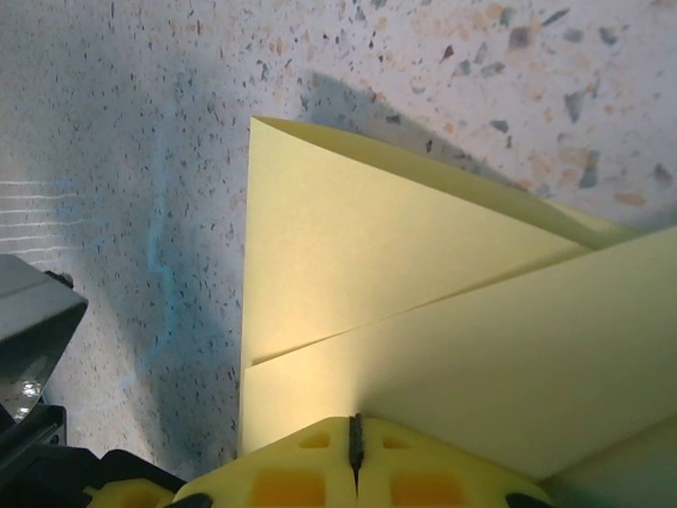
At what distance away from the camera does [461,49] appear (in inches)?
2.79

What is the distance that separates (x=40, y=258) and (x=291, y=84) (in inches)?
12.60

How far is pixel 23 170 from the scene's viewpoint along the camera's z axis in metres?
0.352

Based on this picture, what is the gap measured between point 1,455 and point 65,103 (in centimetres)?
17.7

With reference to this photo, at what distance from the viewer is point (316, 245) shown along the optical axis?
9.2 centimetres

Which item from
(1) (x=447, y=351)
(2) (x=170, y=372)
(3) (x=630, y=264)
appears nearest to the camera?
(3) (x=630, y=264)

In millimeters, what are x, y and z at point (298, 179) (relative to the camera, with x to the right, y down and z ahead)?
(-8, -14, 92)

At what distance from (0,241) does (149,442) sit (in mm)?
408

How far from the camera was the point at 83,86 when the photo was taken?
8.58 inches

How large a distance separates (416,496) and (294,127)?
7.0 centimetres

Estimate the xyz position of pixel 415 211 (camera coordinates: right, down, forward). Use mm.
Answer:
(12, -7, 75)

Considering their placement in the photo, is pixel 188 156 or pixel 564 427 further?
pixel 188 156

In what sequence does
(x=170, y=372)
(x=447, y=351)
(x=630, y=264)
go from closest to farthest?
(x=630, y=264) → (x=447, y=351) → (x=170, y=372)

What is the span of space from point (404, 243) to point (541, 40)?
3.5 cm

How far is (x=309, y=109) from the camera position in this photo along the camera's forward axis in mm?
99

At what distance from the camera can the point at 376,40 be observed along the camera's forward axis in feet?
0.273

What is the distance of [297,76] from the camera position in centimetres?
10.1

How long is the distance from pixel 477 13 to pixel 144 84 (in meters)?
0.131

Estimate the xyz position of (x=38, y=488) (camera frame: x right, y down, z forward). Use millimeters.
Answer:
(-82, 64, 128)

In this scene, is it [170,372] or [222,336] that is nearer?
[222,336]

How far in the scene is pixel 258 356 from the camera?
4.52 inches

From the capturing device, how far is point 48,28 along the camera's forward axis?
0.252 metres
